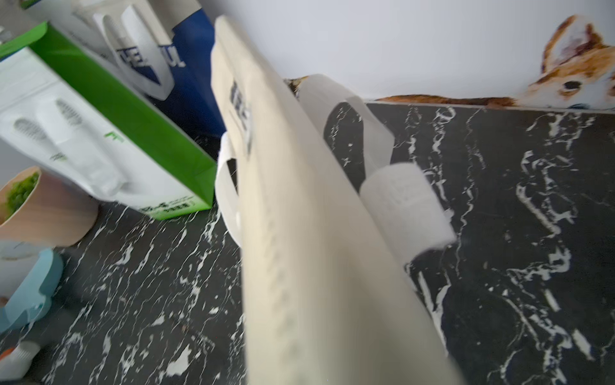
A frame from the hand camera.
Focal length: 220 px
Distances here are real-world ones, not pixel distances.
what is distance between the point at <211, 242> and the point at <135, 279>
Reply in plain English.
~6.2in
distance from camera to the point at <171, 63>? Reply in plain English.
Approximately 13.5in.
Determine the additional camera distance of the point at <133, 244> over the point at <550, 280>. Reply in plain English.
About 7.9in.
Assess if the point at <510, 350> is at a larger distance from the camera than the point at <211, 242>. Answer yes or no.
No
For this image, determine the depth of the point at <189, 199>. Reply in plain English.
I'd say 14.5in.
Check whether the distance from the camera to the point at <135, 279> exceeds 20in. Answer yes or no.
No
